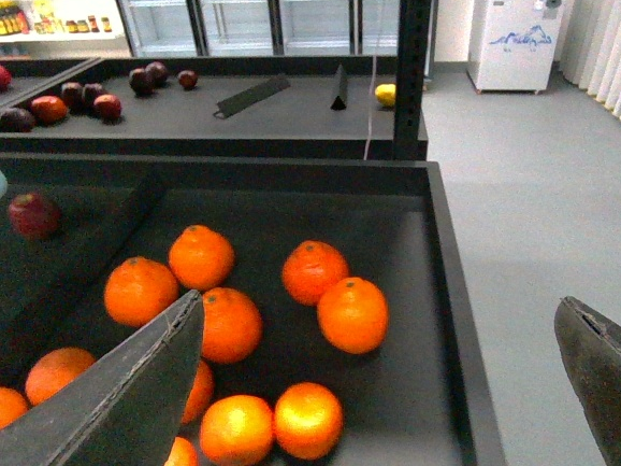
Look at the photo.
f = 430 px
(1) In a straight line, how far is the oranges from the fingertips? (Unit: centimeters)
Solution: 44.3 cm
